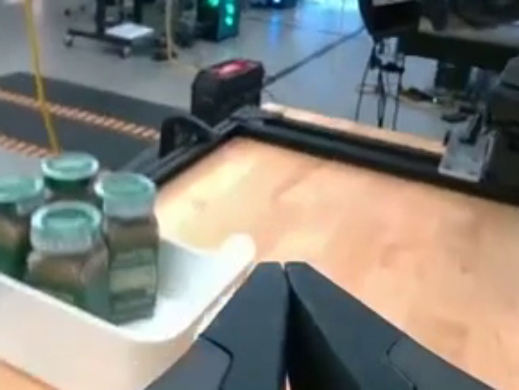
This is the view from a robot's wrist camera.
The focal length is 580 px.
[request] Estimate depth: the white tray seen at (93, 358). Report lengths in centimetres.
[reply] about 34.2 centimetres
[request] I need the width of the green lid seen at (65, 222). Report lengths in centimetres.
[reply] about 4.2 centimetres
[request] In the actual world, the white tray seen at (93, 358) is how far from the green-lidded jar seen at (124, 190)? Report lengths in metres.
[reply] about 0.120 metres
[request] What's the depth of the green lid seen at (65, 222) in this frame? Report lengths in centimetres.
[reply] about 36.2 centimetres
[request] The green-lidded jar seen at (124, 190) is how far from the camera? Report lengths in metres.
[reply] about 0.407 metres
